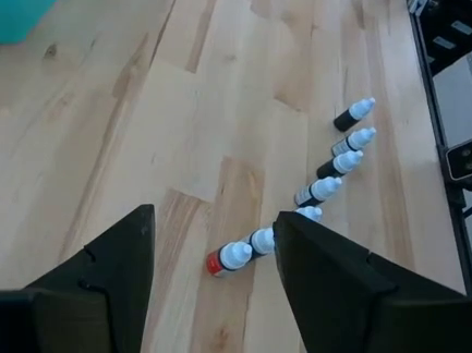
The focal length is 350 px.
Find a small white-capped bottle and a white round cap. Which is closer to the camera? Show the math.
Small white-capped bottle: at (315, 193), depth ≈ 29.9 cm
White round cap: at (234, 255), depth ≈ 23.7 cm
Depths: 23.7 < 29.9
Answer: white round cap
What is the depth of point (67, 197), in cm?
25.1
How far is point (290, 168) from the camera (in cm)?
33.6
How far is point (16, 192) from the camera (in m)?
0.241
